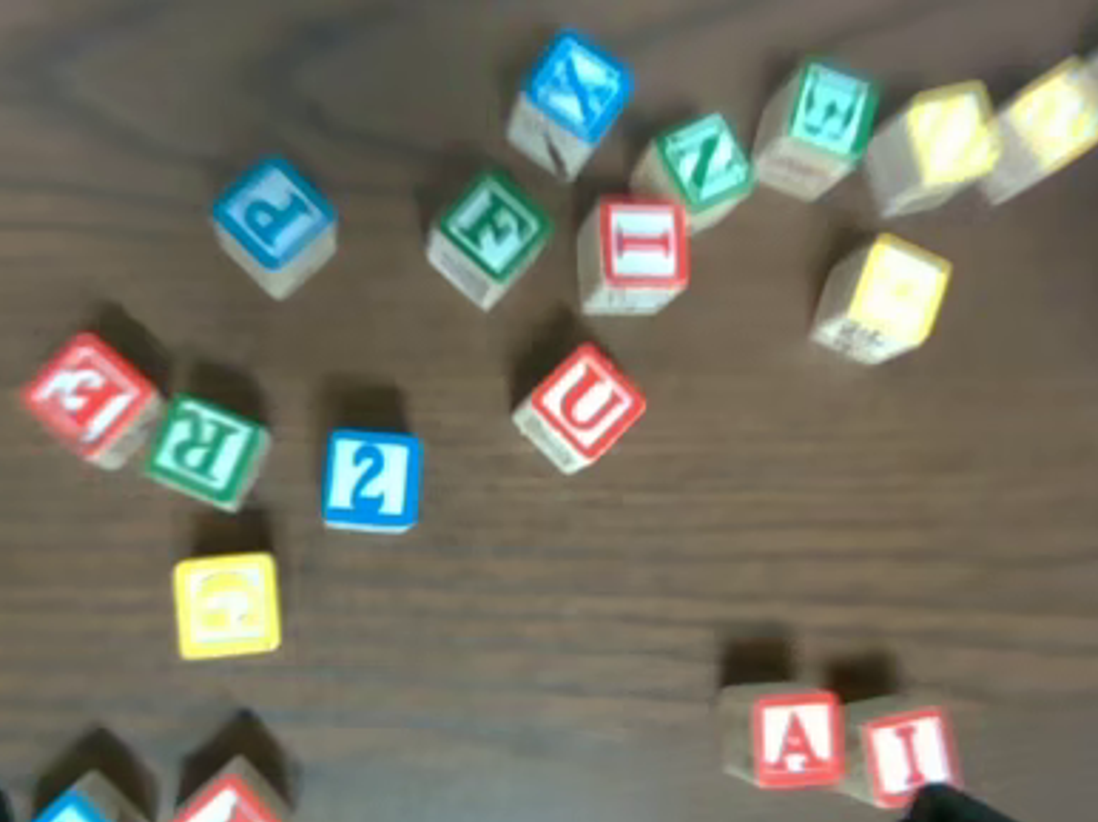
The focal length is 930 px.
If the picture were rotated 270 degrees clockwise, would the red-edged block at pixel (89, 396) appear above or below the blue-edged block at pixel (374, 459)?
below
Were the photo printed and hung upside down on a wall, which of the yellow block at pixel (228, 624) or the blue-edged block at pixel (374, 459) would be seen nearer the ceiling?
the yellow block
Suppose a robot must pull the red-edged block at pixel (89, 396), not push it, so it ends up further off-centre in the image. Which side of the red-edged block at pixel (89, 396) should the gripper hold, left or right?
left
